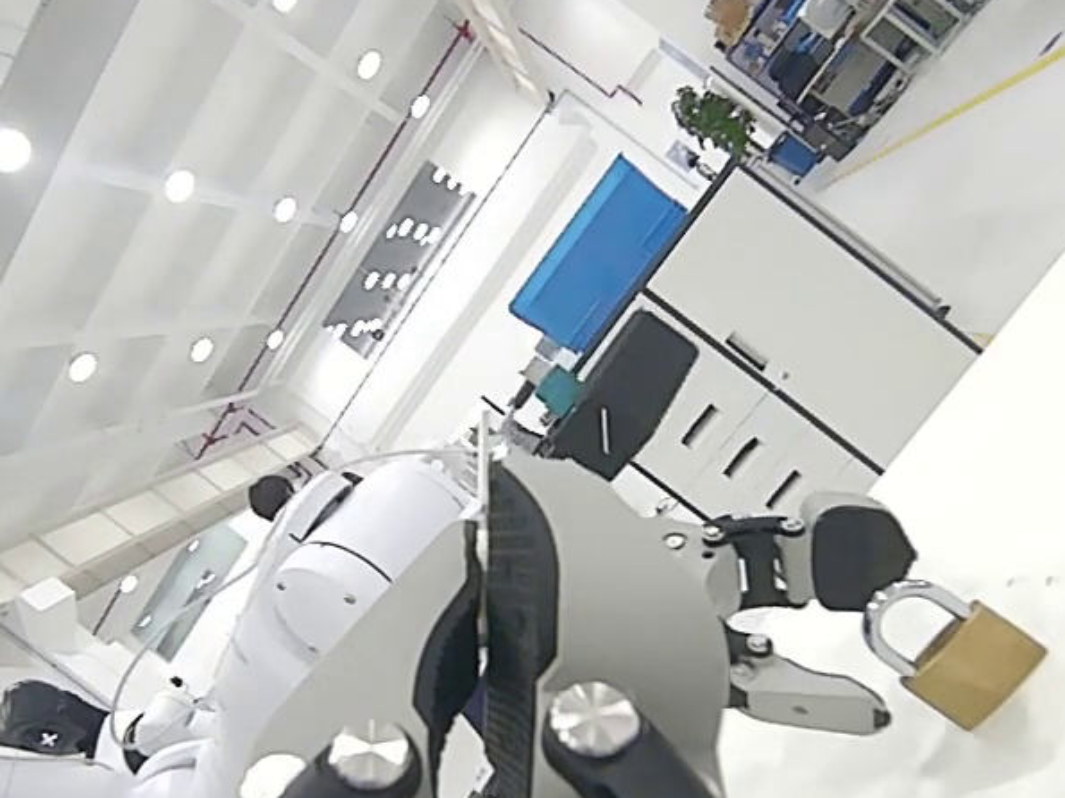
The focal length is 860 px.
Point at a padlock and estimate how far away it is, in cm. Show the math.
Position in the image: (974, 662)
Edges: (913, 692), (975, 603)
Apparent size = √((975 - 913)² + (692 - 603)²) = 108 px
Physical size ≈ 4.2 cm
Distance from the camera = focal length · physical size / apparent size = 860 · 4.2 / 108 = 33.4 cm
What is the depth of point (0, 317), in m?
4.45
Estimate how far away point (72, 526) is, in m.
6.11
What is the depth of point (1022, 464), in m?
0.42
